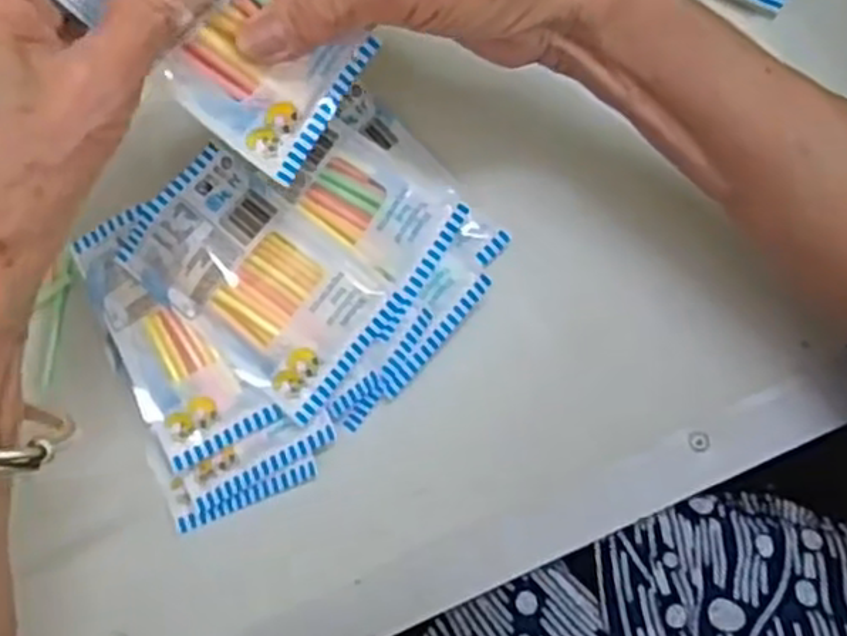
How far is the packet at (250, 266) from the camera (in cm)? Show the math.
Endpoints: (155, 199), (354, 367)
Actual size ≈ 10.4 cm
Apparent size = √((354 - 155)² + (367 - 199)²) = 260 px
Focal length ≈ 950 px
Depth = focal length × actual size / apparent size = 950 × 10.4 / 260 = 38.0 cm
